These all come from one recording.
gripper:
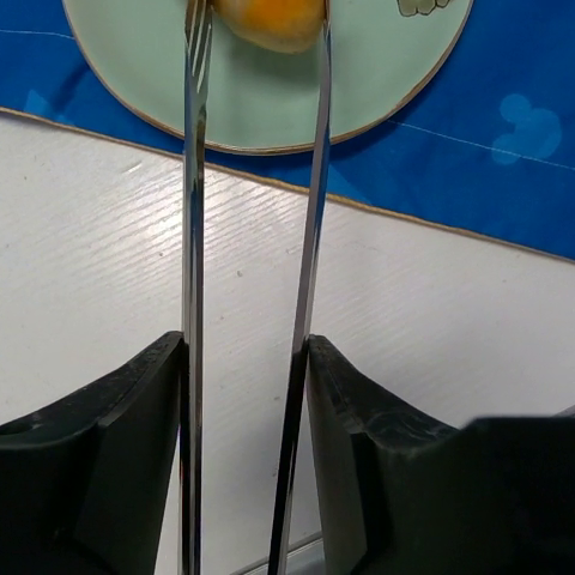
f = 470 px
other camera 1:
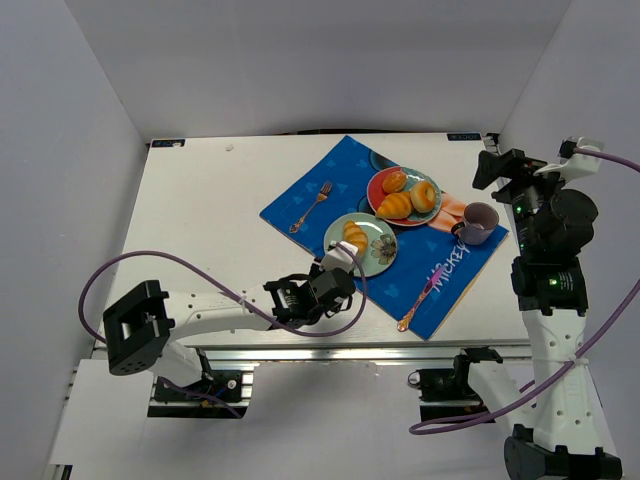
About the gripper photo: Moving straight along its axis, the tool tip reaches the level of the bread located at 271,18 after 12.8 centimetres.
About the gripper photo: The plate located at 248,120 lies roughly 12.5 centimetres from the fingertips.
